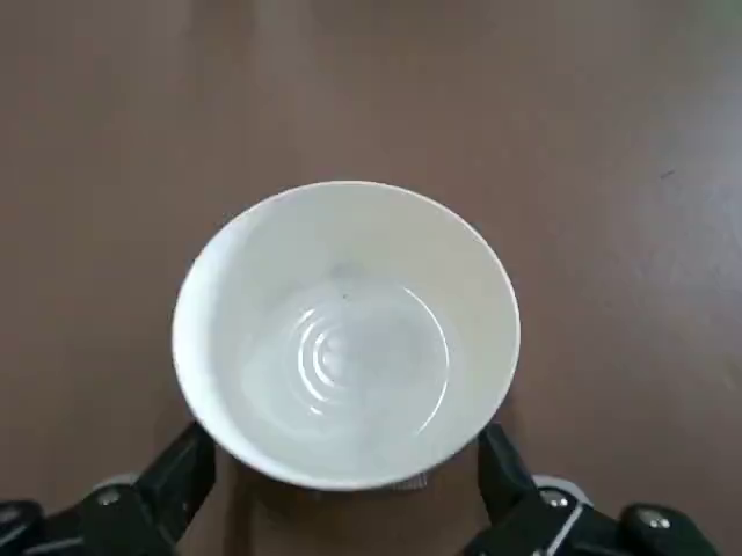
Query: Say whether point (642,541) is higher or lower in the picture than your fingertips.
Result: lower
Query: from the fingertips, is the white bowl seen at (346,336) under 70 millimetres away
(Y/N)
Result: Y
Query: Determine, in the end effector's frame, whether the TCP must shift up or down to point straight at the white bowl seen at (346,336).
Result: up
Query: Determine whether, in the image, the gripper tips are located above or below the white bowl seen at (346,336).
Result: below
